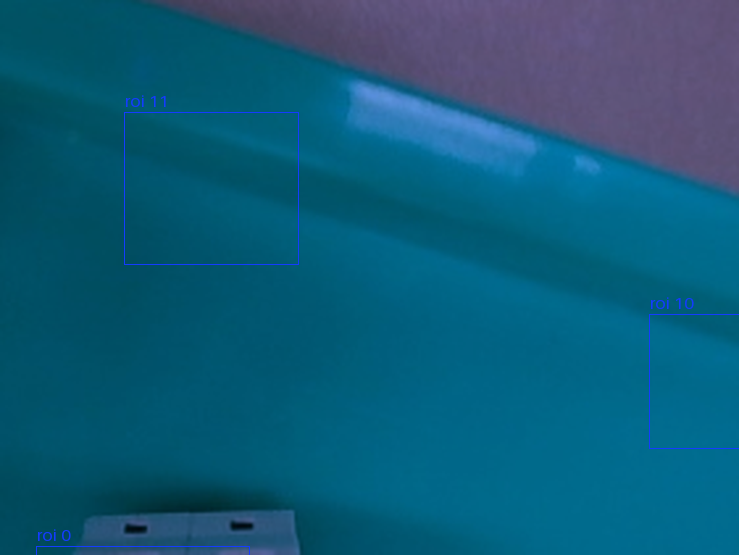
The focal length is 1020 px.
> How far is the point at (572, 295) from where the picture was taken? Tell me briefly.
Looks like 17.4 centimetres.
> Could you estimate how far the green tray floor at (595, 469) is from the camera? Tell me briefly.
I'd estimate 18.4 centimetres.
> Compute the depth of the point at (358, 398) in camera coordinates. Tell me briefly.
Approximately 17.3 centimetres.
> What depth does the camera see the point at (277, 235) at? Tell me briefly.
It's 16.4 centimetres away.
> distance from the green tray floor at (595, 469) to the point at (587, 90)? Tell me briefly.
Looks like 6.6 centimetres.
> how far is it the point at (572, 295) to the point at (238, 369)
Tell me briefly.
Somewhere around 5.7 centimetres.
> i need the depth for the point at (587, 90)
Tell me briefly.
16.8 centimetres.
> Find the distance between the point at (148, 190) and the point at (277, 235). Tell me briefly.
It comes to 2.2 centimetres.
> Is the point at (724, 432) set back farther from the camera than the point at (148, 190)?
Yes
